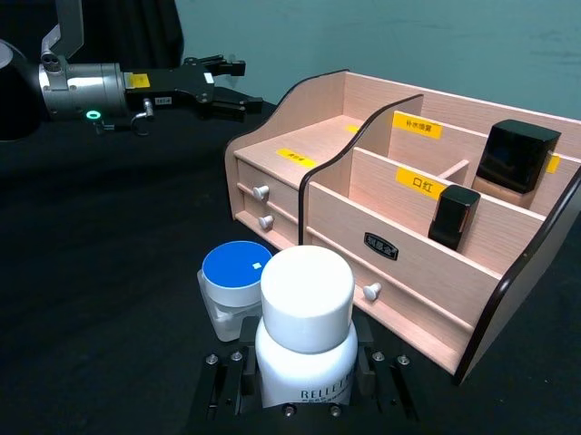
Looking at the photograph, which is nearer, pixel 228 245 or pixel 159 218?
pixel 228 245

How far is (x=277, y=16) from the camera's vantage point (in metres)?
0.678

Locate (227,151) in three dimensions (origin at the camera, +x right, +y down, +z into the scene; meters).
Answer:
(-0.062, -0.068, 0.368)

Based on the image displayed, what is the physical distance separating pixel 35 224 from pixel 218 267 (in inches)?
11.16

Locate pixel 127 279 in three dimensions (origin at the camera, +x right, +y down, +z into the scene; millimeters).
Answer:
(-152, 59, 338)

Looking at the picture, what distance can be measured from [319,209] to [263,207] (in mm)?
87

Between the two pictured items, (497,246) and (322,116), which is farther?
(322,116)

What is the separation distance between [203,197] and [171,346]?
221 millimetres

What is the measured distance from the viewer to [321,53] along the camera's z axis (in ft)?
2.074

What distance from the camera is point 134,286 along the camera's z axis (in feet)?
1.081

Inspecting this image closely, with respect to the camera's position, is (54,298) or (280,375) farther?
(54,298)

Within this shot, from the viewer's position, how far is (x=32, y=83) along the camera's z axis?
1.121 feet

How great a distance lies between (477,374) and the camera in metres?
0.255

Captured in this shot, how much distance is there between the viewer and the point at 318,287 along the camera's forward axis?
127mm

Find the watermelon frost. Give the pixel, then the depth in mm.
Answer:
[234,269], 266 mm

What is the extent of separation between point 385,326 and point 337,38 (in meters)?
0.494

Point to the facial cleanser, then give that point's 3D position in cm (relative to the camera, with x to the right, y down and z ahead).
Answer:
(307, 299), at (0.7, 2.8, 12.3)

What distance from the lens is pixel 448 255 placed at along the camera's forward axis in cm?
22.4

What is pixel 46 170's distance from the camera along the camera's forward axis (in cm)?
52.5
